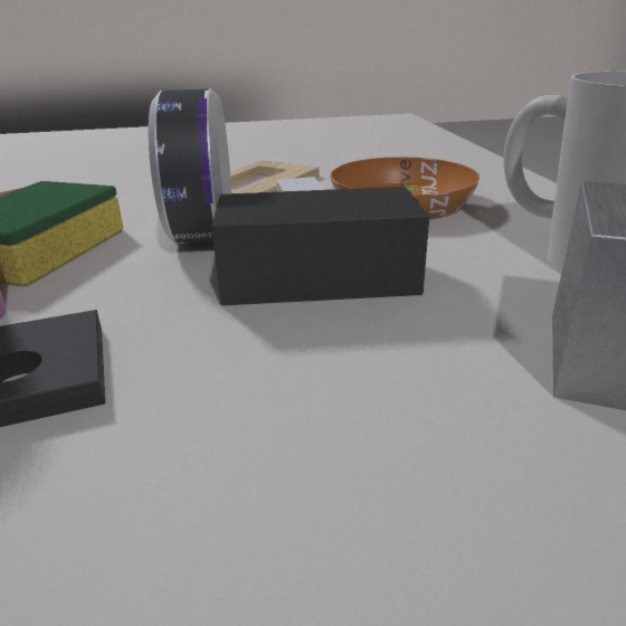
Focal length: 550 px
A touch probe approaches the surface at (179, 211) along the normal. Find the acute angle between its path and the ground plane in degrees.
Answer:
17°
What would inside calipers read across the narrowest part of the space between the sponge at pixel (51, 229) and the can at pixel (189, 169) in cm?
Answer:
3.5 cm
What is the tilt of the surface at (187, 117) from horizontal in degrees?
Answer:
40°
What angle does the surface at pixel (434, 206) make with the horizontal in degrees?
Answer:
64°
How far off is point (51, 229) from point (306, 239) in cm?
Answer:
14.5 cm
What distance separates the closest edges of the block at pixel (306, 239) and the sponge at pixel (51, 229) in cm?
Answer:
8.8 cm
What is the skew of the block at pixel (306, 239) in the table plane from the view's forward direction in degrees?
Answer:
87°
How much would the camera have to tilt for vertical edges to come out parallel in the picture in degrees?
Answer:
29°
